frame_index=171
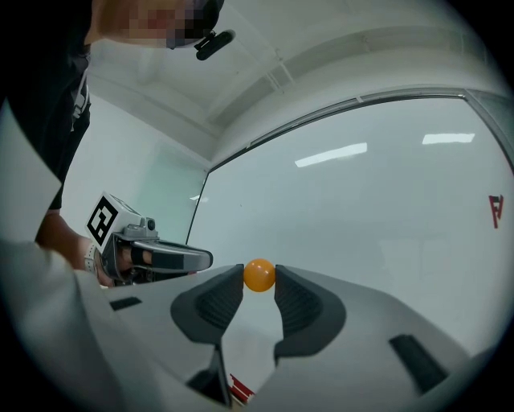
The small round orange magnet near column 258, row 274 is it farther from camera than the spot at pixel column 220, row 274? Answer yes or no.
Yes.
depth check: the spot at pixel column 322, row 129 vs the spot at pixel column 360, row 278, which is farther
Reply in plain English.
Of the two, the spot at pixel column 322, row 129 and the spot at pixel column 360, row 278, the farther is the spot at pixel column 322, row 129.
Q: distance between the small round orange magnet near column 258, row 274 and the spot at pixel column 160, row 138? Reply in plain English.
The actual distance between the small round orange magnet near column 258, row 274 and the spot at pixel column 160, row 138 is close to 211.8 cm.
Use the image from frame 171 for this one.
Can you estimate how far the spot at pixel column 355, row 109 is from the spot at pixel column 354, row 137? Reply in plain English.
In the real scene, the spot at pixel column 354, row 137 and the spot at pixel column 355, row 109 are separated by 12.1 cm, point to point.
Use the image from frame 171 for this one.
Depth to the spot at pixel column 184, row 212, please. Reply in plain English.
The camera sees the spot at pixel column 184, row 212 at a depth of 153.4 cm.
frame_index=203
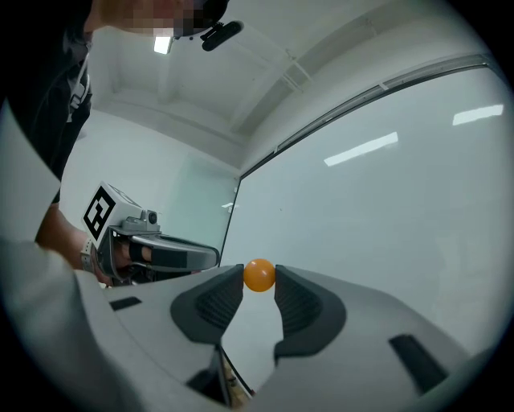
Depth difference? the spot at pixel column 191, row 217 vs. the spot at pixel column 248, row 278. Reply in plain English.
The distance from the camera to the spot at pixel column 191, row 217 minus the distance to the spot at pixel column 248, row 278 comes out to 139.0 cm.
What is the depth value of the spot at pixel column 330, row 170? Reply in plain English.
The range from the camera to the spot at pixel column 330, row 170 is 26.2 cm.
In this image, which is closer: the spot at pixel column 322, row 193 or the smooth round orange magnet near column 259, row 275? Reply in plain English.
Of the spot at pixel column 322, row 193 and the smooth round orange magnet near column 259, row 275, nearest the camera position is the smooth round orange magnet near column 259, row 275.
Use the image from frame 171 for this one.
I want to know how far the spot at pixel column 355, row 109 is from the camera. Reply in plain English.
Measured from the camera, the spot at pixel column 355, row 109 is 23.0 cm away.
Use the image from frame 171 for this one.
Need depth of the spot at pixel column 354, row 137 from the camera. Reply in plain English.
The camera sees the spot at pixel column 354, row 137 at a depth of 21.7 cm.
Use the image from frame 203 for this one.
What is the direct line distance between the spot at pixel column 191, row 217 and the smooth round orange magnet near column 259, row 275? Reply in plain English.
The straight-line distance between the spot at pixel column 191, row 217 and the smooth round orange magnet near column 259, row 275 is 165.3 cm.
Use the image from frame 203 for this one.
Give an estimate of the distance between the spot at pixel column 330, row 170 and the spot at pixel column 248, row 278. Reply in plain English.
Measured in 3D, the distance from the spot at pixel column 330, row 170 to the spot at pixel column 248, row 278 is 28.5 cm.
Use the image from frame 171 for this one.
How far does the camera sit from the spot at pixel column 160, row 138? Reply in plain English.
Measured from the camera, the spot at pixel column 160, row 138 is 132.6 cm away.
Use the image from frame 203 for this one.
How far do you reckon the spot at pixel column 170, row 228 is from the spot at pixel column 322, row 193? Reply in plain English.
Measured in 3D, the distance from the spot at pixel column 170, row 228 to the spot at pixel column 322, row 193 is 167.5 cm.
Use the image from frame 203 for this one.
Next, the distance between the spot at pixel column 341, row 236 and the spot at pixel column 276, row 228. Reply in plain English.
The distance from the spot at pixel column 341, row 236 to the spot at pixel column 276, row 228 is 18.6 cm.
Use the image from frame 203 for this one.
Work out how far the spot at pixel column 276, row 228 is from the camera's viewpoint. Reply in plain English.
From where the picture was taken, the spot at pixel column 276, row 228 is about 35.6 cm away.
